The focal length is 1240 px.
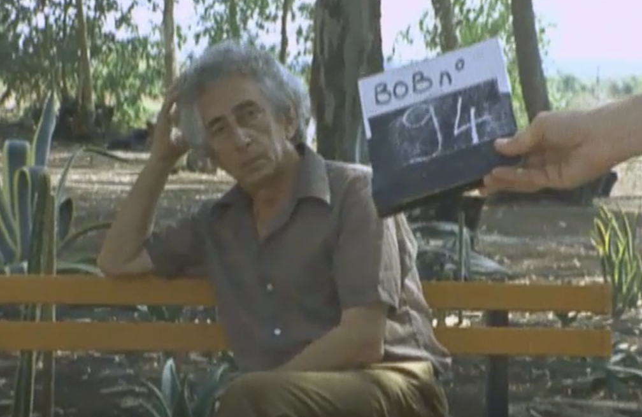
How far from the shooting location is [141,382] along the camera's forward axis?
2.91 metres

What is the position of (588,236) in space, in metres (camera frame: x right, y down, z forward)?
(0.62, 0.07, 2.89)

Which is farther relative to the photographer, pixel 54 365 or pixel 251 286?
pixel 54 365

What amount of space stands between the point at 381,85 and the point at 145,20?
1.27m

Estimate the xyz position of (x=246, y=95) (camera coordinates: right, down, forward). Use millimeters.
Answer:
(-132, -202, 2213)

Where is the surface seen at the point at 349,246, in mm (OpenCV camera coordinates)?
(48, 65, 2113)

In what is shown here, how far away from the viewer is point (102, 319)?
2.91 m

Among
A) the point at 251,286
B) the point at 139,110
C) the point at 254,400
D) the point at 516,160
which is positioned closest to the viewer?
the point at 516,160

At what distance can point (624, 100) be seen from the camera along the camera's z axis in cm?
116

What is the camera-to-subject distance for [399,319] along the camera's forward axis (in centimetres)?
222

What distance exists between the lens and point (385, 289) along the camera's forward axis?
82.0 inches

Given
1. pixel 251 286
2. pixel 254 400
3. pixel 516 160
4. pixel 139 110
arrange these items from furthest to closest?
pixel 139 110
pixel 251 286
pixel 254 400
pixel 516 160

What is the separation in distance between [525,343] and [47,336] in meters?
1.00

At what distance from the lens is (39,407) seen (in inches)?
114

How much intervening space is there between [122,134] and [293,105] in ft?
2.27

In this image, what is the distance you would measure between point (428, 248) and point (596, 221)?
398mm

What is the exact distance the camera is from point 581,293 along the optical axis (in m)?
2.58

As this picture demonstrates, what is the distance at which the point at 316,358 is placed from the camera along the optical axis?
82.2 inches

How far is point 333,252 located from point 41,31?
3.49ft

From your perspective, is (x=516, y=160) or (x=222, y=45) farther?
(x=222, y=45)

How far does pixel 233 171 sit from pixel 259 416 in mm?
517

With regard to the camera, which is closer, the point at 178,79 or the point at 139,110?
the point at 178,79

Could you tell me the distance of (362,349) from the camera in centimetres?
208
